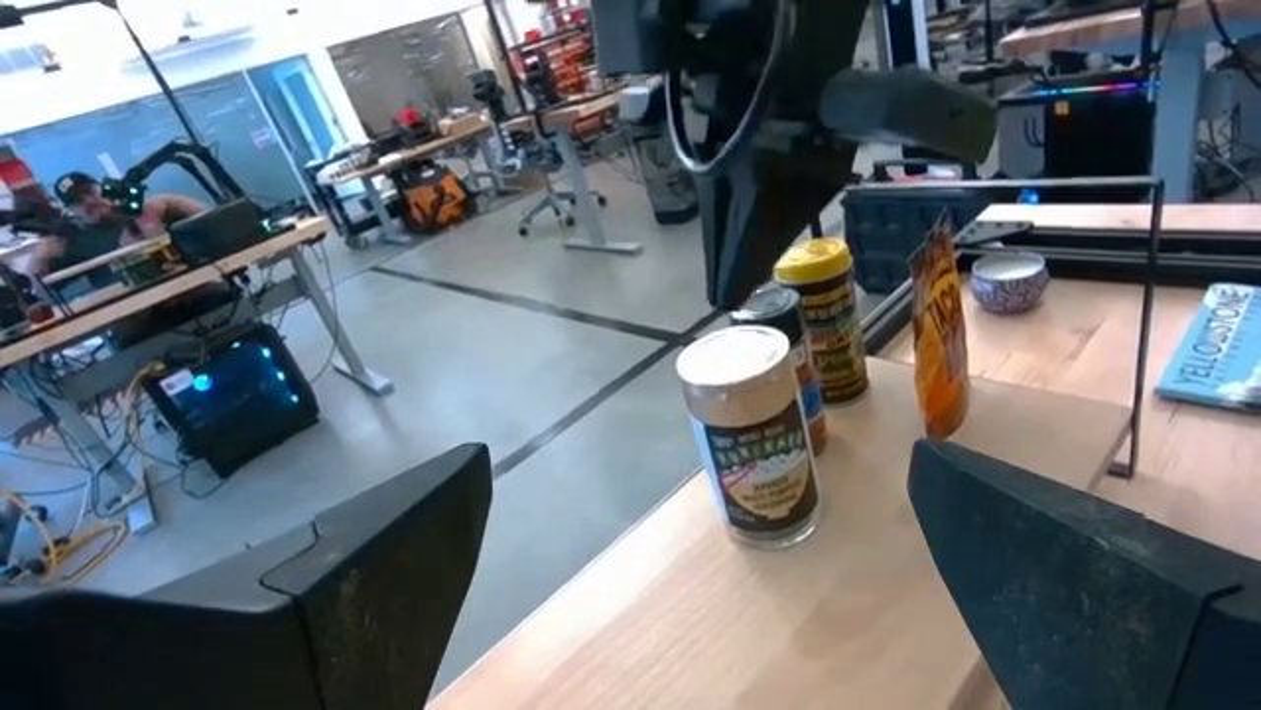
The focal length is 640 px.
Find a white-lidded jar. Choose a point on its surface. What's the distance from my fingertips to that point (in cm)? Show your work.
Where the fingertips would meet: pixel (694, 471), depth ≈ 11.0 cm
White-lidded jar: pixel (737, 375), depth ≈ 30.8 cm
Forward = object depth − fingertip depth = 30.8 − 11.0 = 19.8 cm
Right of the fingertips ≈ 3.9 cm
Down from the fingertips ≈ -1.2 cm
Straight-line distance = √(forward² + right² + down²) = √(19.8² + 3.9² + (-1.2)²) = 20.2 cm
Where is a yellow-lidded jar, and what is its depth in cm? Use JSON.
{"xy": [816, 263], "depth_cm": 40.5}
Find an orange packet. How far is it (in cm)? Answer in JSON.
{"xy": [938, 328], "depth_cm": 36.5}
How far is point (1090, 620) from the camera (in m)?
0.069
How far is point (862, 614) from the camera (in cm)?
30.6
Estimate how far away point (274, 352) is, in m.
2.678
